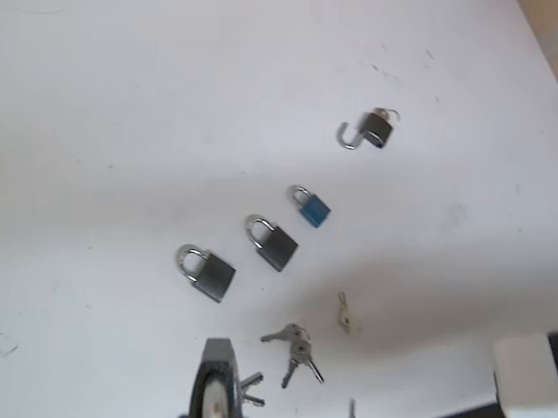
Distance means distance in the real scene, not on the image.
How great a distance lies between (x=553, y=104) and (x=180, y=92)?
54.6cm

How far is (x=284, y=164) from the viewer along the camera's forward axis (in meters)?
0.460

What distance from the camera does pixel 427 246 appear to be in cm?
50.1

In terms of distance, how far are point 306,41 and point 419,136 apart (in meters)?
0.175

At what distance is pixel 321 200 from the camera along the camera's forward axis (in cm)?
45.3

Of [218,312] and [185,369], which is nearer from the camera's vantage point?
[185,369]

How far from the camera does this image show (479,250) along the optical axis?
529 mm

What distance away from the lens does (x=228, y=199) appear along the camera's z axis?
0.420 meters

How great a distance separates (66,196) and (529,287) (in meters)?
0.509

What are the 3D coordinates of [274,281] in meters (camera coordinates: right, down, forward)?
(-0.007, 0.063, 0.412)

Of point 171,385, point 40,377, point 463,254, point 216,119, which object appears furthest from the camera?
point 463,254

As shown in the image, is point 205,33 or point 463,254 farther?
point 463,254

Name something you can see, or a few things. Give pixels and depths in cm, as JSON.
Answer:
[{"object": "open padlock", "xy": [377, 128], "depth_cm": 51.4}]

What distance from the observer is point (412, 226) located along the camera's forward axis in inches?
19.74

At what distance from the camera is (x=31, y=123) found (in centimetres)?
36.2

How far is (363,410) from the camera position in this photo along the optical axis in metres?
0.408

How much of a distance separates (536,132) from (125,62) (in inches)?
21.66

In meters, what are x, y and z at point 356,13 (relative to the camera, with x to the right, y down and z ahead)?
(0.097, -0.240, 0.583)
